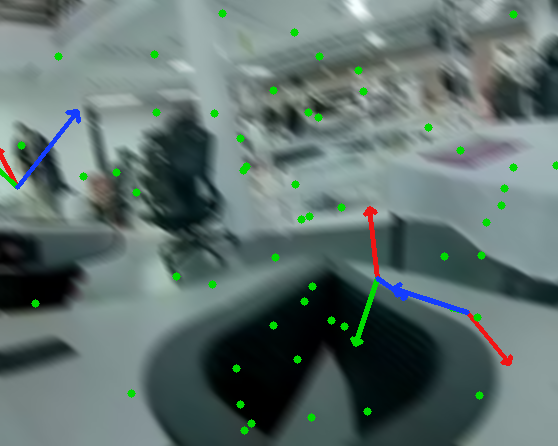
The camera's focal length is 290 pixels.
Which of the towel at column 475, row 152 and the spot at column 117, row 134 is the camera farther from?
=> The spot at column 117, row 134 is deeper.
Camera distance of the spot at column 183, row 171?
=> That's 2.30 m.
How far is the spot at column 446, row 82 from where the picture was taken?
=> Its depth is about 2.22 m.
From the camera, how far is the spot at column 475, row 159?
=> 0.81 m from the camera.
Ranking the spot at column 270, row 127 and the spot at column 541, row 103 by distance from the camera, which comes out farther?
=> The spot at column 270, row 127, by depth.
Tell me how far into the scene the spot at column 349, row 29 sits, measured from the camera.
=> Estimated at 2.02 m.
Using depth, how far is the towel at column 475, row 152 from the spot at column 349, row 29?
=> Close to 1.80 m.
